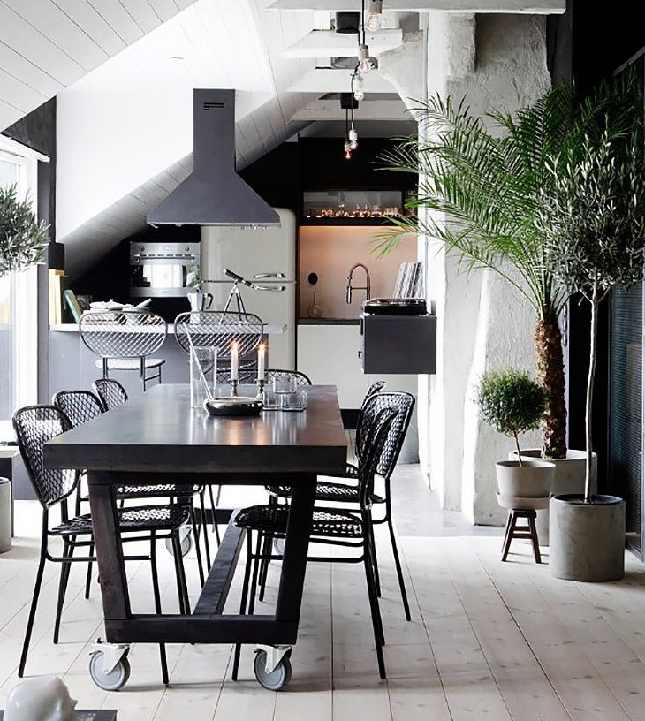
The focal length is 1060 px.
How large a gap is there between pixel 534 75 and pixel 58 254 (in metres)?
4.20

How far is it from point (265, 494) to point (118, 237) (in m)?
4.44

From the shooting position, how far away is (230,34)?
729 centimetres

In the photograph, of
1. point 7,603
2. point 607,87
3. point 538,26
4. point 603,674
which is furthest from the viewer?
point 538,26

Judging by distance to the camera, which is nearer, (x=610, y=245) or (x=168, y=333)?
(x=610, y=245)

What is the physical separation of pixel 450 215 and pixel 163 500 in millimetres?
2673

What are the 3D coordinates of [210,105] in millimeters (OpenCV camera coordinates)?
(-920, -2099, 8736)

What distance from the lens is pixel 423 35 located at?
25.8ft

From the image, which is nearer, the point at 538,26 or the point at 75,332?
the point at 538,26

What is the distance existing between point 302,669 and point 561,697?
2.85 ft

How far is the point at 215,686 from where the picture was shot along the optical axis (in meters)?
3.46

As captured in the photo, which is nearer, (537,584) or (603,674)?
(603,674)

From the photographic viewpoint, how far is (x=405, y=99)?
7.65 meters

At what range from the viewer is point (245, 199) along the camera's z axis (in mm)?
8738

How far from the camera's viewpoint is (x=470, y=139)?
5.89 meters

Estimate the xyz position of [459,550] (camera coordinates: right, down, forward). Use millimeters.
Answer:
(707, 987, 5503)

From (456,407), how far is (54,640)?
3.41m

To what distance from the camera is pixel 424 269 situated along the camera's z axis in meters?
7.88

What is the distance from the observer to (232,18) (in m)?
6.96

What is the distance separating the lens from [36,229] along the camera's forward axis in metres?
5.69

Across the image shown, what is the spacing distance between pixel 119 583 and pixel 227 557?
792mm

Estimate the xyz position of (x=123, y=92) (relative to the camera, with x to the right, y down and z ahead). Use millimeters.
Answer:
(-1631, -2195, 8682)

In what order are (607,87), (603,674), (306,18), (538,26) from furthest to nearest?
(306,18)
(538,26)
(607,87)
(603,674)
